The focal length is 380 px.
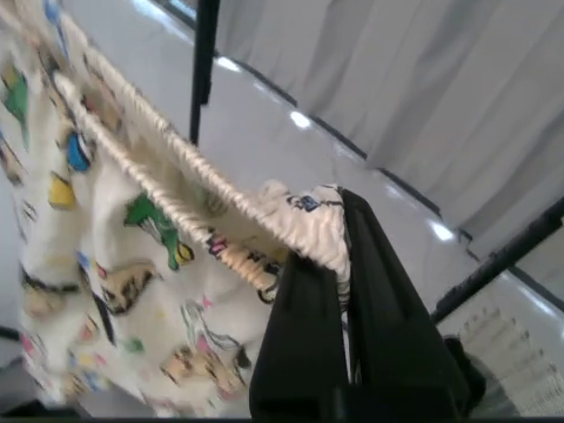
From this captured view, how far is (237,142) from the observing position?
1546 millimetres

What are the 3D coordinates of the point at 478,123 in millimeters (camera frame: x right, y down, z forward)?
(703, -313, 1318)

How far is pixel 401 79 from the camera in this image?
1.416 m

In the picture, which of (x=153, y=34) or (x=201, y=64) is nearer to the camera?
(x=201, y=64)

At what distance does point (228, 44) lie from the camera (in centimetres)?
180.3

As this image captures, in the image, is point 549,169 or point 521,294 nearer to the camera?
point 549,169

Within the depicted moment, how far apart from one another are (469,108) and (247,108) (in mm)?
905

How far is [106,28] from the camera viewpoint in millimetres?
1778

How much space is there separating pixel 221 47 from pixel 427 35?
96.8cm

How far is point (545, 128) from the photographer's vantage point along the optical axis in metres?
1.152

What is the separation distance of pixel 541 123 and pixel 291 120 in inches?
37.99

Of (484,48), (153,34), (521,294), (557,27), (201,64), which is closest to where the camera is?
(201,64)

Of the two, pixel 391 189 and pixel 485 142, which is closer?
pixel 485 142

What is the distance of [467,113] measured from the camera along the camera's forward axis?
4.363 ft

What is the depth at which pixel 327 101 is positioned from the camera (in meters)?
1.669

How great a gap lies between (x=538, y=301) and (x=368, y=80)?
3.561 feet

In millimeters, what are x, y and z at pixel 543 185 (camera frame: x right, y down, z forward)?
(834, -84, 1162)

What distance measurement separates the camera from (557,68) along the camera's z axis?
1.085m

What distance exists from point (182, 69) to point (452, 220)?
4.391 feet

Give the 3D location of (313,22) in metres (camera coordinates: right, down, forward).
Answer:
(0.125, -0.757, 1.515)

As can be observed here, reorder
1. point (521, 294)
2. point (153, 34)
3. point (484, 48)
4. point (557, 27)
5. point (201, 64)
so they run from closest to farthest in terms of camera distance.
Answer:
point (201, 64) < point (557, 27) < point (484, 48) < point (521, 294) < point (153, 34)

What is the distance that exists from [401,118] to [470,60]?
31.0 centimetres

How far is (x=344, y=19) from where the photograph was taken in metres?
1.439
